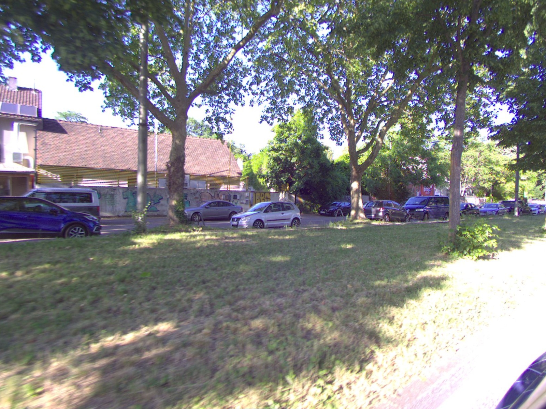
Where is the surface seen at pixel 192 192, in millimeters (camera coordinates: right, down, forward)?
(-6310, -896, 26520)

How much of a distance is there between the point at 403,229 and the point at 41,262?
40.1 feet

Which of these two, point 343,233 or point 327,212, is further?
point 327,212

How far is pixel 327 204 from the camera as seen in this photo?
32350 millimetres

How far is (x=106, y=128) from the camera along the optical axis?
27422mm

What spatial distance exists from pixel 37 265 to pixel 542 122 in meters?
18.0

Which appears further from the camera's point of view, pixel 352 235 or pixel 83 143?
pixel 83 143

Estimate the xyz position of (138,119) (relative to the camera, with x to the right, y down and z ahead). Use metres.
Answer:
(-3.71, -2.25, 9.23)

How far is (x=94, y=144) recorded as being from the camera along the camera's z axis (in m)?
25.6

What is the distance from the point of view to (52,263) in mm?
6029

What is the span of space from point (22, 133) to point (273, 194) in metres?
20.0

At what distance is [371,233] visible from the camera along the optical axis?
11759 mm

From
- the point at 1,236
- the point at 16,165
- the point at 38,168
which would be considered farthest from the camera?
the point at 16,165

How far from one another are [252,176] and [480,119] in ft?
71.1

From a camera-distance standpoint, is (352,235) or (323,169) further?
(323,169)

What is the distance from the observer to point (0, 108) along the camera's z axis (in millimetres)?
22993

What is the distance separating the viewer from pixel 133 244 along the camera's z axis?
811 centimetres

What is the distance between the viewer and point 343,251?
811 cm

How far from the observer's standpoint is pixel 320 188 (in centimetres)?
3332

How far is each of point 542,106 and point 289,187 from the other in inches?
802

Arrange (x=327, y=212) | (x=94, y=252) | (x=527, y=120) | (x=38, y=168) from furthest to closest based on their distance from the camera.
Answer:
(x=327, y=212) → (x=38, y=168) → (x=527, y=120) → (x=94, y=252)

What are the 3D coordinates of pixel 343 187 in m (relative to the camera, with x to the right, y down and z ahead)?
(7.47, -1.70, 36.27)

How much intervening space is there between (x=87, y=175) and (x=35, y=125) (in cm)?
508
